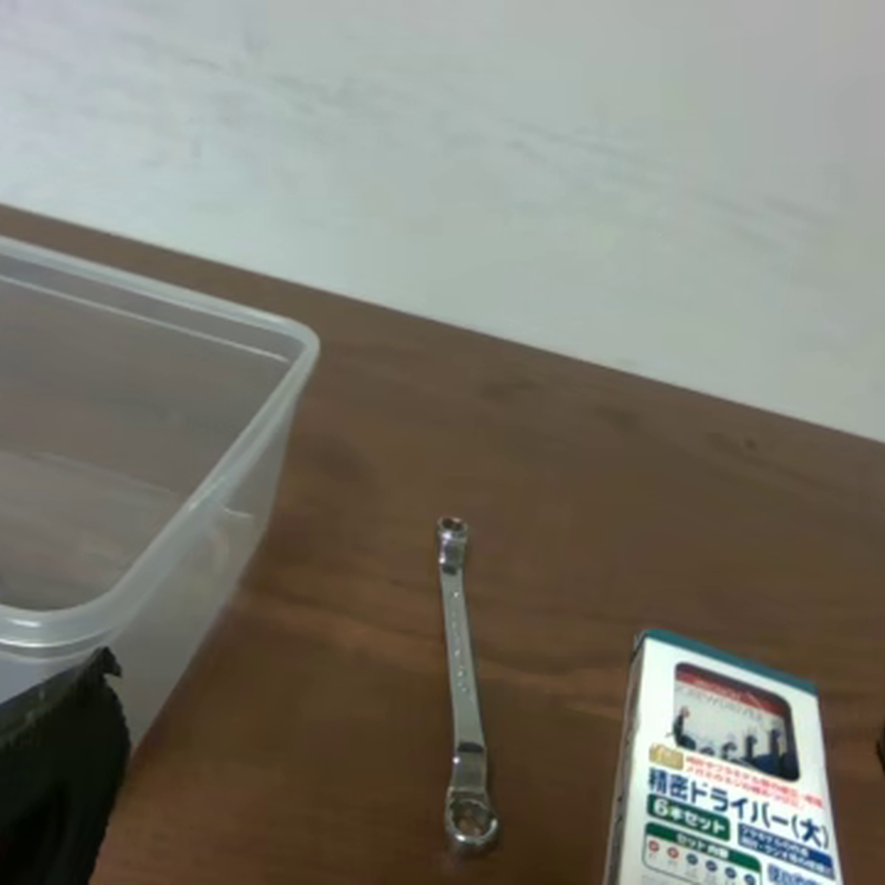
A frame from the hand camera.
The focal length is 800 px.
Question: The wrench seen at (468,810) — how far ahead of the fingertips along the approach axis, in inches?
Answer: 4.9 inches

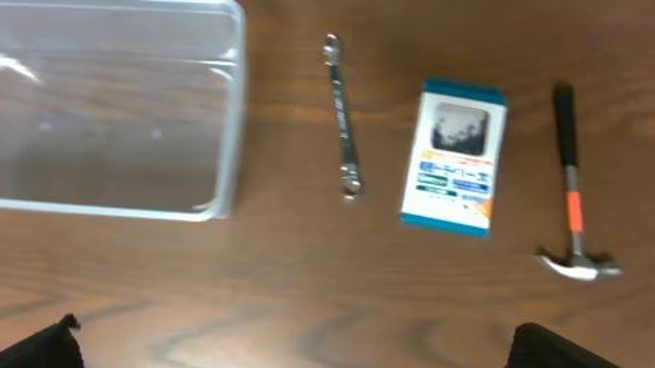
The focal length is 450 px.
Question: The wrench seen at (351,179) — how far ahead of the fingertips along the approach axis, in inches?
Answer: 12.9 inches

